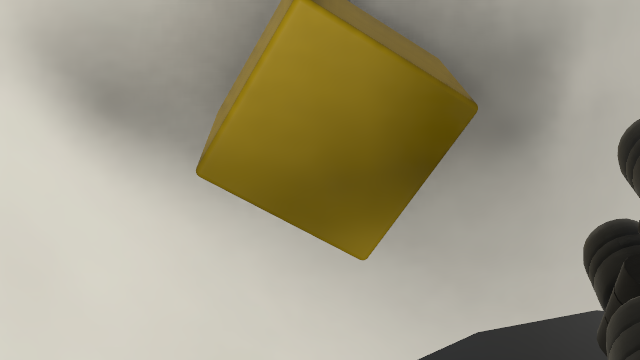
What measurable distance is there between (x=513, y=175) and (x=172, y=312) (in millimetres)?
165

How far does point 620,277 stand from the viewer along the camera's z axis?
0.458ft

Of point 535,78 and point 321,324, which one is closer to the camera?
point 535,78

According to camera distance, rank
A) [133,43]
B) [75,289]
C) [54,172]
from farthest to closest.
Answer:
[75,289], [54,172], [133,43]

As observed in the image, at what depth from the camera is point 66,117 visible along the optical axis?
0.791 feet

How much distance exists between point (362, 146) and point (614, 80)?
0.127 metres

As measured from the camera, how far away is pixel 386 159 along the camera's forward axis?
176 mm

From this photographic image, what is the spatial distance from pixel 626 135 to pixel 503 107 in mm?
95

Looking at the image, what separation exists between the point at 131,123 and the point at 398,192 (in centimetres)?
11.9

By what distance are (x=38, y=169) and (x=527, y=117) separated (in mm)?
200

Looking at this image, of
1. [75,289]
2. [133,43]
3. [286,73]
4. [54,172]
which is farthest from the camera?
[75,289]

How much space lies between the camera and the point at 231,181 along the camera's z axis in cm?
17.8

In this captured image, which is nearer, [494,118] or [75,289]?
[494,118]

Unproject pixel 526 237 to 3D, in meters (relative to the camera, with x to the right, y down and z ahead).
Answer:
(0.092, 0.025, 0.270)

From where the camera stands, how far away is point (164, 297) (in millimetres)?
278

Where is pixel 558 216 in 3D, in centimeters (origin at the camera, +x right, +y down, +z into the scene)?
(10.4, 1.6, 26.6)

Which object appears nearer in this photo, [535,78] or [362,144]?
[362,144]

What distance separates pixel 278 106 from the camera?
16.9 cm

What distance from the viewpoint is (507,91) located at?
242 millimetres

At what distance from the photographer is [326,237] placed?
18.7cm

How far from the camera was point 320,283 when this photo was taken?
0.911 feet

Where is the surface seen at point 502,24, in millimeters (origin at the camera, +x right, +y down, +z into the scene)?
(69, -59, 230)

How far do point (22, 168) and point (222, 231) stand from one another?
0.085 m
